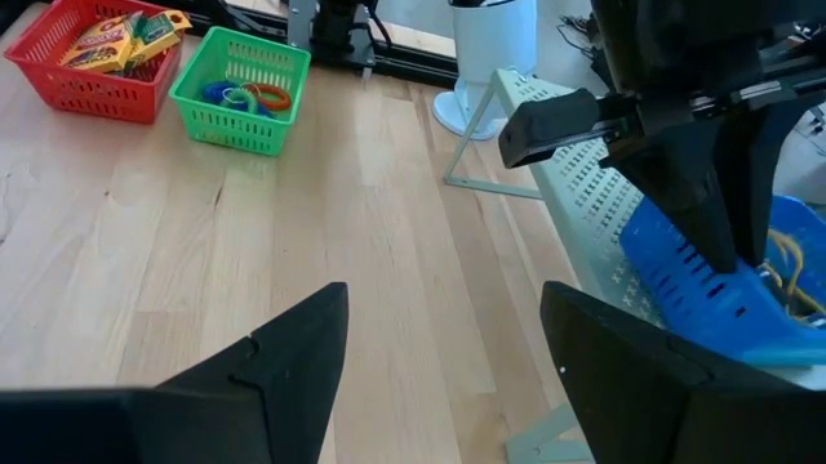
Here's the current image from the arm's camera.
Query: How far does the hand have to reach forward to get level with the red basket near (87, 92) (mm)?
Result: 311 millimetres.
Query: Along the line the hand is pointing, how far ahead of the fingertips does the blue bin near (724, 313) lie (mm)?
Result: 86 millimetres.
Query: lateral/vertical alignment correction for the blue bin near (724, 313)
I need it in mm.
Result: 147 millimetres to the right and 58 millimetres down.
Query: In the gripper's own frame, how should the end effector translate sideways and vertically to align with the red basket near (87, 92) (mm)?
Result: 314 millimetres to the left and 39 millimetres up.
